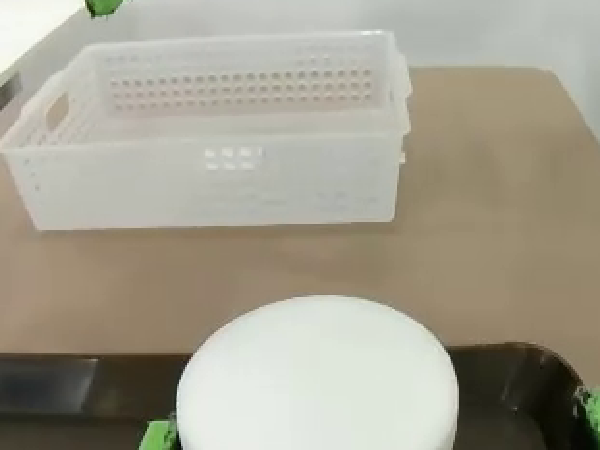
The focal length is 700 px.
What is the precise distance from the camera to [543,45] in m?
1.36

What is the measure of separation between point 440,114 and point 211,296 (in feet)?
0.99

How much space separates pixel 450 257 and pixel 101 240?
242 mm

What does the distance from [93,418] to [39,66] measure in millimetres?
821

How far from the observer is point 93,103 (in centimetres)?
62.8

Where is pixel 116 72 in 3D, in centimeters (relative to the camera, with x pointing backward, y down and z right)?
(-61.0, -13.7, -16.7)

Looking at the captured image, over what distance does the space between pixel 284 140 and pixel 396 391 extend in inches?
13.77

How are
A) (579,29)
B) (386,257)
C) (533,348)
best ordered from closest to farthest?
1. (533,348)
2. (386,257)
3. (579,29)

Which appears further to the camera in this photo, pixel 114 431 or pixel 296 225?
pixel 296 225

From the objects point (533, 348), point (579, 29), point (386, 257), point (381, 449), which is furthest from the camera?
point (579, 29)

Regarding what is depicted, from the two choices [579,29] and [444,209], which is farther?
[579,29]

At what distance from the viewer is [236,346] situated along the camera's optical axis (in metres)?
0.12

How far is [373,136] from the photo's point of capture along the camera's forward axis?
0.45m

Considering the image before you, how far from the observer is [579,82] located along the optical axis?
4.580ft

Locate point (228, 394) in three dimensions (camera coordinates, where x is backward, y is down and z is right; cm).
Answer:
(-11.3, 2.8, -1.2)

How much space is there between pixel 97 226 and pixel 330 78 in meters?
0.24

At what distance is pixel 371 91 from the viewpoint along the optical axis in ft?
1.92

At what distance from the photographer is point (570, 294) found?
39.8cm

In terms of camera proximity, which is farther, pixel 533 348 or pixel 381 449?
pixel 533 348

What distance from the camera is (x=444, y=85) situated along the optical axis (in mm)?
678

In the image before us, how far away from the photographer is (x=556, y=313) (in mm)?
384

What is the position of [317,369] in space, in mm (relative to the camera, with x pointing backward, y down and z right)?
(-117, 24, 3)
